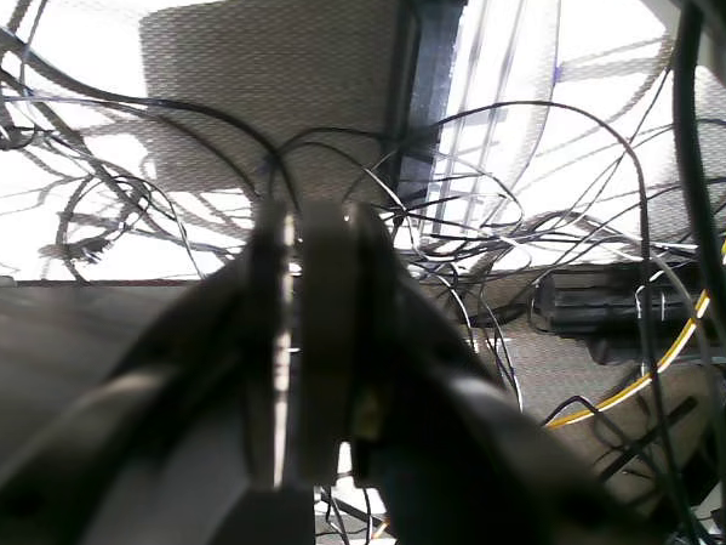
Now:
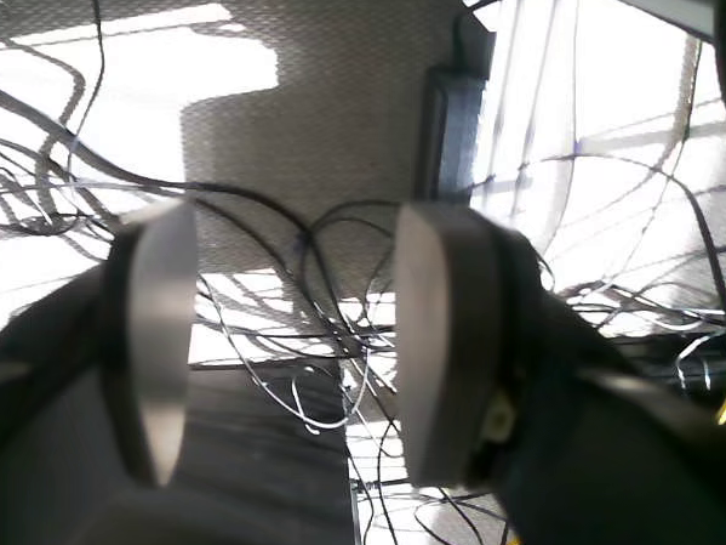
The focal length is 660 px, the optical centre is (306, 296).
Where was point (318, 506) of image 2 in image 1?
hidden
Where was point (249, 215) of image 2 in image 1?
[215, 135]
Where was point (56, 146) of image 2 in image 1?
[7, 55]
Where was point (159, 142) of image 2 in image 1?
[116, 54]
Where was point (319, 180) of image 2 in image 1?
[288, 100]
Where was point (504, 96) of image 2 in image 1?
[483, 22]
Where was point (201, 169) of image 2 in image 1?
[164, 85]
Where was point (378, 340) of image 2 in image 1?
hidden
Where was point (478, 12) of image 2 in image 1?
out of view
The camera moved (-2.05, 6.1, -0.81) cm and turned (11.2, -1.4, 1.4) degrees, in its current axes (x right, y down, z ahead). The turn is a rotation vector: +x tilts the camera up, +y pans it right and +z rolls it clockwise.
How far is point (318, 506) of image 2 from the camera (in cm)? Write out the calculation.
Same point in image 1: hidden, so can't triangulate
Depth by eye ≈ 68.1 cm
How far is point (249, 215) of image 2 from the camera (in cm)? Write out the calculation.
Same point in image 1: (215, 135)
Lens distortion: small
Without the rotation = (215, 135) rotated by (-11.2, 1.4, -1.4) degrees = (231, 269)
Shift in y = 269 − 215 = 54 px
Pixels from centre = 269 − 296 = -27 px
Depth = (focal length × move down − pixels from centre × move ahead) ÷ shift = (660 × 6.1 − (-27) × (-0.81)) ÷ 54 = (4026 − 21.87) ÷ 54 = 4004.13 ÷ 54 = 74.2 cm
